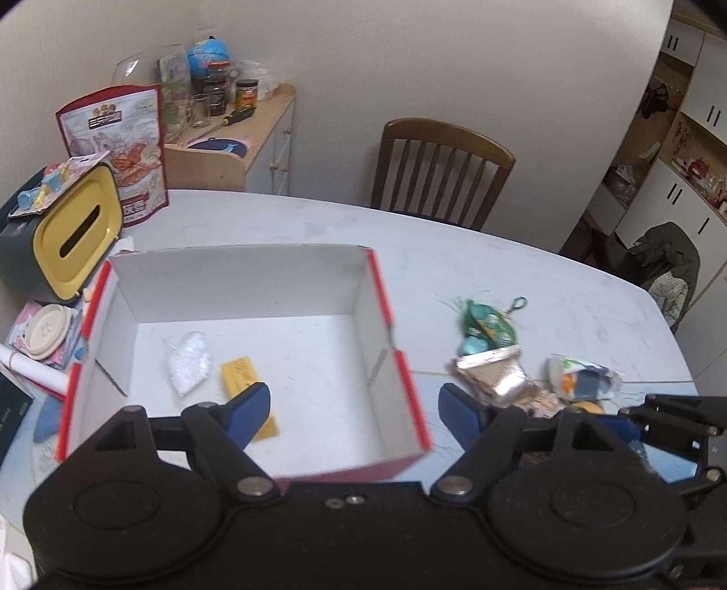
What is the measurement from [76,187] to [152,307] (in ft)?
0.630

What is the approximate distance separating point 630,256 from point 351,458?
1.901 m

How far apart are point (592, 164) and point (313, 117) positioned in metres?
1.097

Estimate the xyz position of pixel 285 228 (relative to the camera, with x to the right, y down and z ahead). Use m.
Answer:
(-0.108, -0.123, 0.498)

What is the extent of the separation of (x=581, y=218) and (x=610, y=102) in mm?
1847

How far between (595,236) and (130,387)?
189.5cm

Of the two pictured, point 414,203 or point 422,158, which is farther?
point 414,203

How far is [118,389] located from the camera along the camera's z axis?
10.73 inches

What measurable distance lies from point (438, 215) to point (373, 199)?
0.250m

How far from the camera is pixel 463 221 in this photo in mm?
1152

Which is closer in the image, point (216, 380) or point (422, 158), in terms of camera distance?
point (216, 380)

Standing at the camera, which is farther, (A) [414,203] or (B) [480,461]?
(A) [414,203]

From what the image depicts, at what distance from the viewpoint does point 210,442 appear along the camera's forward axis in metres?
0.074

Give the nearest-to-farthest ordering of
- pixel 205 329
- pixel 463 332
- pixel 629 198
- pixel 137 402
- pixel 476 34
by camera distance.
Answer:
pixel 137 402
pixel 205 329
pixel 463 332
pixel 476 34
pixel 629 198

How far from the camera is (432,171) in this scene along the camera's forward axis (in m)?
1.050

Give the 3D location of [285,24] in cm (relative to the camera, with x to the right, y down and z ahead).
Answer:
(-21.2, -85.4, 72.6)

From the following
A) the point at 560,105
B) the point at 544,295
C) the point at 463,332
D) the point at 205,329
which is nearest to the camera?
the point at 205,329

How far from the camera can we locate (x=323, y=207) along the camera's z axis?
1.804 feet

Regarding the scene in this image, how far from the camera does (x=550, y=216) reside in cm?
124.7

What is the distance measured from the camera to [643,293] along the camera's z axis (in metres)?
0.606

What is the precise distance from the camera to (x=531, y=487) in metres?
0.054

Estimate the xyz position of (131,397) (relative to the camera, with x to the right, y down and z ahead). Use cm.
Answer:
(-23.5, 9.2, 29.0)

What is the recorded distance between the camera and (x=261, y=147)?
2.038 ft
